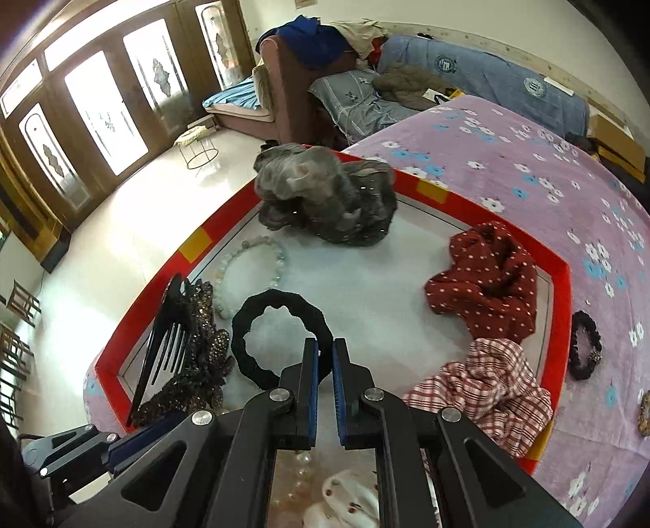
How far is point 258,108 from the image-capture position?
1.517 m

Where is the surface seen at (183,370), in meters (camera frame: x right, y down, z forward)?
(-0.069, 0.045, 0.107)

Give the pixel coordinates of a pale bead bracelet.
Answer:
(252, 252)

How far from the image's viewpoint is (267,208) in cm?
16.3

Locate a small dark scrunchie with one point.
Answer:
(585, 345)

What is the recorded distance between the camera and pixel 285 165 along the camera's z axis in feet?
0.424

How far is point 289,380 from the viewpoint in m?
0.088

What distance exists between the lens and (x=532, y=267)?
4.26 inches

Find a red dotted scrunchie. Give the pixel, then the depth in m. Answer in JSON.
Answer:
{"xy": [487, 280], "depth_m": 0.124}

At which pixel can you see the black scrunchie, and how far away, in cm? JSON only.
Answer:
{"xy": [240, 345], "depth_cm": 12.6}

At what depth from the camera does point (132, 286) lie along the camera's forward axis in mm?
1322

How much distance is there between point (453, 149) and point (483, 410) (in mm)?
300

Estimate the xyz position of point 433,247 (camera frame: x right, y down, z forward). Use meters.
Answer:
(0.083, -0.024, 0.169)

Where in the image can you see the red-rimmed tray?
(562, 293)

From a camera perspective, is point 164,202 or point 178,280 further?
point 164,202

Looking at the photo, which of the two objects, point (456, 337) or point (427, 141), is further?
point (427, 141)

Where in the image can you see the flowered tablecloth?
(528,162)

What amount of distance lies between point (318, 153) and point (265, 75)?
1724 mm

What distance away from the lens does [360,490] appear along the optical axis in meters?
0.080

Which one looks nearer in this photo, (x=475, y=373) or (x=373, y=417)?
(x=373, y=417)

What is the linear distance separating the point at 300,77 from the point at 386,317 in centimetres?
168.4

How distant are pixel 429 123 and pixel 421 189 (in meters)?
0.219

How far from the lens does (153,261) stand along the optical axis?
1.393 metres
